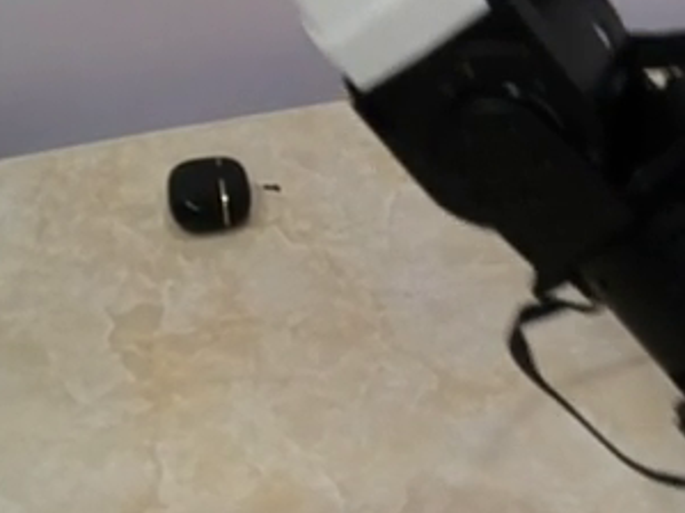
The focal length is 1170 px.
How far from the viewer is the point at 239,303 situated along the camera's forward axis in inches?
23.00

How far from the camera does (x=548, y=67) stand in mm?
294

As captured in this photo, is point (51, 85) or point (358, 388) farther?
point (51, 85)

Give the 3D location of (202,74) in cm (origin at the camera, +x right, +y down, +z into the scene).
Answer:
(-9.3, -12.0, 77.1)

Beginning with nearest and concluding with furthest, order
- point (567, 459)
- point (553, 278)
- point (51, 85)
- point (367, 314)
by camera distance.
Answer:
point (553, 278), point (567, 459), point (367, 314), point (51, 85)

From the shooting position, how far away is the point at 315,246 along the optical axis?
2.043ft

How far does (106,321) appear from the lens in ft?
1.888

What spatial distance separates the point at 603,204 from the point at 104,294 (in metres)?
0.346

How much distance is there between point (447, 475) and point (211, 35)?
15.08 inches

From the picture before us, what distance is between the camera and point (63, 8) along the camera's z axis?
2.347 feet

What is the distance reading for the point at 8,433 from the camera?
51.4 cm

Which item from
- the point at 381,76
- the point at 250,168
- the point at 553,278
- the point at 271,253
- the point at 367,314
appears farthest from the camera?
the point at 250,168

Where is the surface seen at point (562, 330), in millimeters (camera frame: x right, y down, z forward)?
(106, 36, 558)

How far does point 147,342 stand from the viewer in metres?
0.562

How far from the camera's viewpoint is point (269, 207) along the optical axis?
2.145 ft

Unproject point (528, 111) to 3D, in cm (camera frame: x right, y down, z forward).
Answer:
(4.8, -3.8, 29.7)

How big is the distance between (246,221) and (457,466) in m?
0.213

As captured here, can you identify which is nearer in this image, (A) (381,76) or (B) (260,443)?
(A) (381,76)

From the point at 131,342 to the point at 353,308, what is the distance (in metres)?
0.110

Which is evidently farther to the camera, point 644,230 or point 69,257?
point 69,257

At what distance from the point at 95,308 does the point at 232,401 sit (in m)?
0.103

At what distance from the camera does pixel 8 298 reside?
1.947 feet

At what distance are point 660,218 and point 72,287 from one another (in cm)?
36.3
